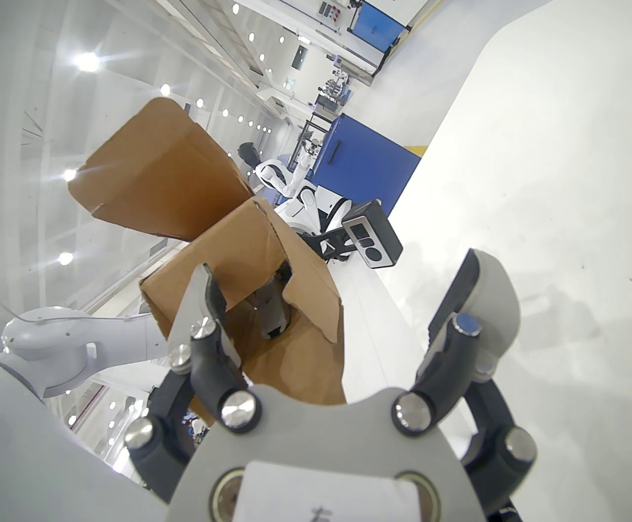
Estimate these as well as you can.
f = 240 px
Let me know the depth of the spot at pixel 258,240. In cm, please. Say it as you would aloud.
Fourteen centimetres
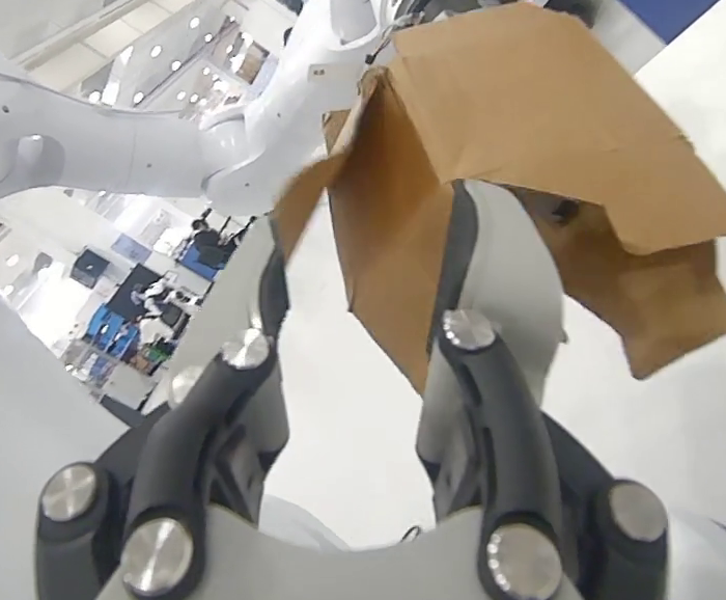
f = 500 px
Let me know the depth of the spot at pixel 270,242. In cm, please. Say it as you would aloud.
Eleven centimetres
